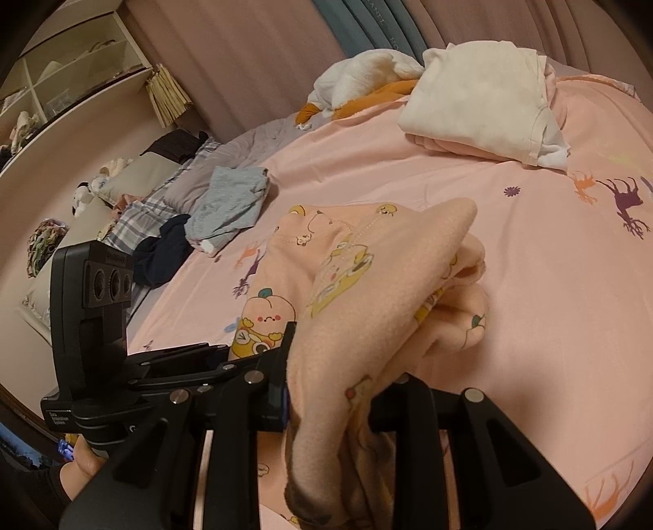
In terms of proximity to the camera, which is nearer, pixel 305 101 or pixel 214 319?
pixel 214 319

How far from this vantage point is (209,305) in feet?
1.396

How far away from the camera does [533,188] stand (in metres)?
0.226

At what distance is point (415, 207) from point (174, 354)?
12.86 inches

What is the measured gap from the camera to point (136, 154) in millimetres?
1107

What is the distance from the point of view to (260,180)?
589 millimetres

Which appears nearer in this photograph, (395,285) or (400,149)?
(395,285)

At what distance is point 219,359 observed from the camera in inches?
6.16

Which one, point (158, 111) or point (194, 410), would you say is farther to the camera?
point (158, 111)

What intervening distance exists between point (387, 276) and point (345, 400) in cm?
4.3

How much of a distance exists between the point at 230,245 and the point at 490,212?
1.750 ft

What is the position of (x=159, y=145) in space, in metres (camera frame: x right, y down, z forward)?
(-0.993, -0.722, 1.105)

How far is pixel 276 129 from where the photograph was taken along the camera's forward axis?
1091 mm

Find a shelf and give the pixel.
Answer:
(62, 82)

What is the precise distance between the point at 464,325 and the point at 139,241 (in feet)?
3.249

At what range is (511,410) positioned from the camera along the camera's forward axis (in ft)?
0.393

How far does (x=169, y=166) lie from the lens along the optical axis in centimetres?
106.7

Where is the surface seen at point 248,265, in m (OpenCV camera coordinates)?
(-0.146, -0.004, 0.452)
